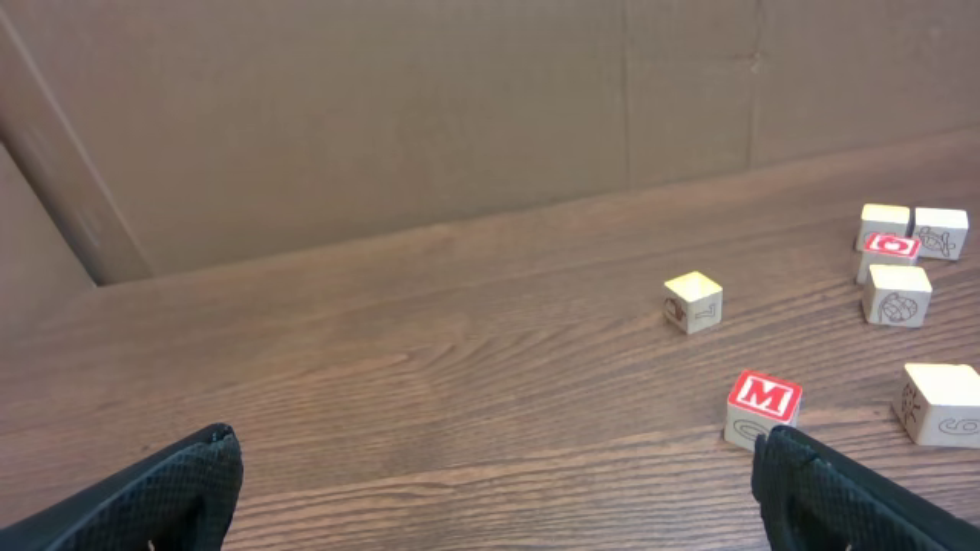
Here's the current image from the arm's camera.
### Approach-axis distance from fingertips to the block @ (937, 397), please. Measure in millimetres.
The block @ (937, 397): 124 millimetres.

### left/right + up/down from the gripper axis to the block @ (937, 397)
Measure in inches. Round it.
It's 9 inches right and 4 inches down.

